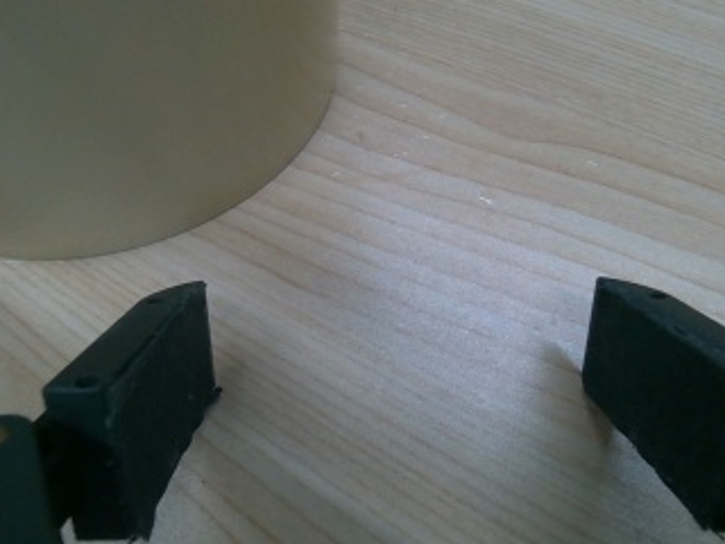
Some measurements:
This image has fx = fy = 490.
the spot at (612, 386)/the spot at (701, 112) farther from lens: spot at (701, 112)
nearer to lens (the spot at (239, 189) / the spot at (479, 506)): spot at (479, 506)
